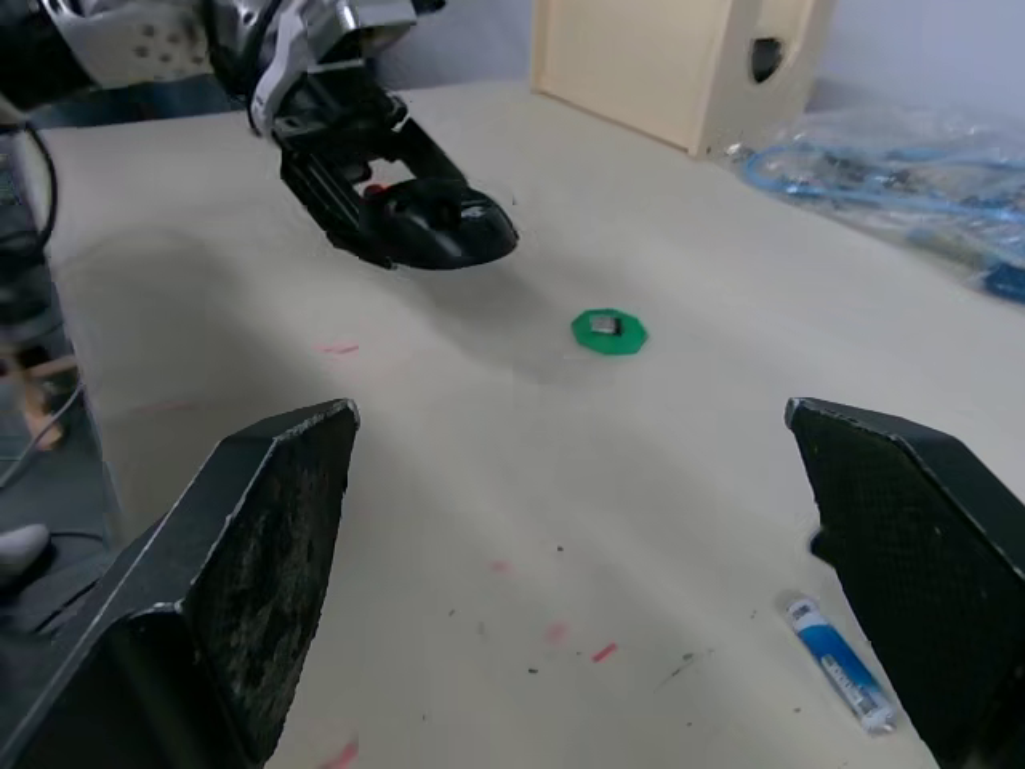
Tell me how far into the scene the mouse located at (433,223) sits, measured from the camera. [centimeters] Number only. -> 29.8
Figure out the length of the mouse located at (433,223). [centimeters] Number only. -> 7.0
